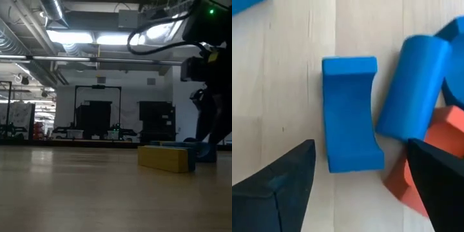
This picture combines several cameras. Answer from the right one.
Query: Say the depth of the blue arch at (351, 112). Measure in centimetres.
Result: 12.2 cm
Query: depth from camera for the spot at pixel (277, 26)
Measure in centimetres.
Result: 13.4 cm
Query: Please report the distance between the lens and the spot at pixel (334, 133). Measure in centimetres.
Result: 12.1 cm
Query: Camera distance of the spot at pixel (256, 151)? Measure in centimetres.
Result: 13.0 cm
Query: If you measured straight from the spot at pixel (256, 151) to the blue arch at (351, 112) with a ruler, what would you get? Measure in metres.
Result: 0.065 m
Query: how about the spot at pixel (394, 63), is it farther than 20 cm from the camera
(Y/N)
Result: N
